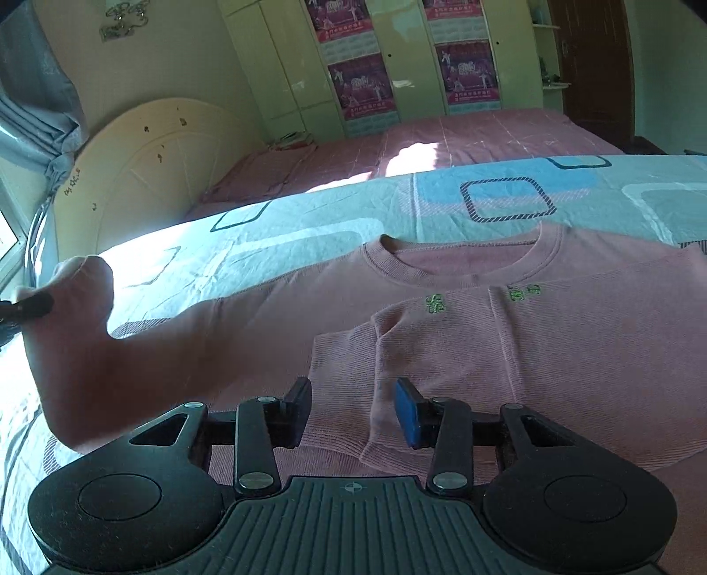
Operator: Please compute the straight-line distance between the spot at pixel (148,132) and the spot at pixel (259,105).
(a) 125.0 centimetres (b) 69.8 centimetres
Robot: a
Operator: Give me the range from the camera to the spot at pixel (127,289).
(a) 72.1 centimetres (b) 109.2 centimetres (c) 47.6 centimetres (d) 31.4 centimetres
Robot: c
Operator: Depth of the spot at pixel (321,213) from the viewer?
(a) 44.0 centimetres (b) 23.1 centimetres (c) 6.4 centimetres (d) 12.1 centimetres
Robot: a
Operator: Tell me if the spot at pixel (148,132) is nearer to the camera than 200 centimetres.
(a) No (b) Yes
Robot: b
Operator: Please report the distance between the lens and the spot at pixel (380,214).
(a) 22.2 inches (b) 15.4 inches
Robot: b
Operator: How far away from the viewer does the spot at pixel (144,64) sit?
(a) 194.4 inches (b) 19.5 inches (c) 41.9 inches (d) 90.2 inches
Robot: c
